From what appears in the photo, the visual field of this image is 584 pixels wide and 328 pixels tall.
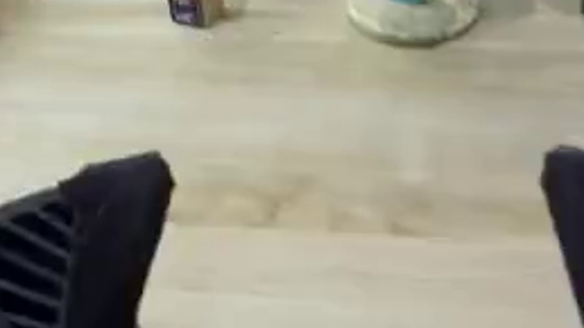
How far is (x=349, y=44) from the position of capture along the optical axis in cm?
59.5

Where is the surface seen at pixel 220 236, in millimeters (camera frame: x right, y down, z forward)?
(-39, 40, 471)

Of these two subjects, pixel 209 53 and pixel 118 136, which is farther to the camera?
pixel 209 53

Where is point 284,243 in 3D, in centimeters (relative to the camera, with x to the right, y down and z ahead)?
(-0.4, 4.3, 46.3)

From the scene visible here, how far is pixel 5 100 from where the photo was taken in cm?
57.4

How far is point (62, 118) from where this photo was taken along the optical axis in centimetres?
55.7

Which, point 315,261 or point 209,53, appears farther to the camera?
point 209,53

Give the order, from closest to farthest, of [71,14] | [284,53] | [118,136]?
1. [118,136]
2. [284,53]
3. [71,14]

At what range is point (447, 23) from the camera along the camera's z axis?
23.18 inches

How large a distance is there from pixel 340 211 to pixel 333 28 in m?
0.186

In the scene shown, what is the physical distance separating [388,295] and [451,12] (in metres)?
0.253

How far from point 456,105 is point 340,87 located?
79mm

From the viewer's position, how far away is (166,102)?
561 millimetres

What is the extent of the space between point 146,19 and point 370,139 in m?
0.222

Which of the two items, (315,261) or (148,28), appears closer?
(315,261)

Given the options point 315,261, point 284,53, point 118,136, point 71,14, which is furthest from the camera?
point 71,14

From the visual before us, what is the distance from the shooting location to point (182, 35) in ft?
2.024

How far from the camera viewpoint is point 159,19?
0.637m

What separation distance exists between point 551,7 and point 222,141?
27.5cm

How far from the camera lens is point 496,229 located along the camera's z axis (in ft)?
1.498

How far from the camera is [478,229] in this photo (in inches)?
18.02

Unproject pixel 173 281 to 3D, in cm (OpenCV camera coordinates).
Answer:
(-6.2, 6.2, 44.9)

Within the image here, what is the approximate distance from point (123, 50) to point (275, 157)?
165 millimetres
